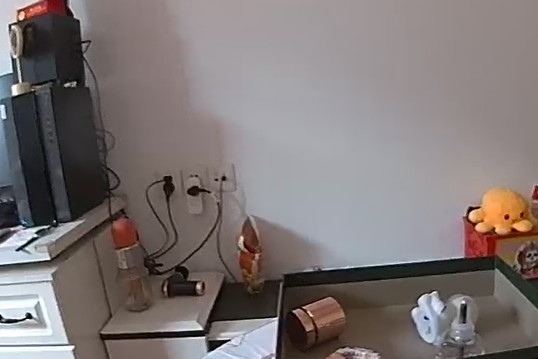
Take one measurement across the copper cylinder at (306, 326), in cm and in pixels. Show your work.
Actual size: about 6.7 cm
Opposite edges: (286, 335), (343, 310)
Size in the image = sqrt((343 - 286)^2 + (335 - 310)^2) = 62 px
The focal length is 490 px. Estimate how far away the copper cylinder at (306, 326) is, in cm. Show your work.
Depth = focal length * actual size / size in the image = 490 * 6.7 / 62 = 53.0 cm
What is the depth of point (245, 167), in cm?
146.8
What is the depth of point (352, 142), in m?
1.437
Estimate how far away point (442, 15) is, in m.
1.323
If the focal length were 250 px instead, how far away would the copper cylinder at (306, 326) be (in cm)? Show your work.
Depth = focal length * actual size / size in the image = 250 * 6.7 / 62 = 27.0 cm
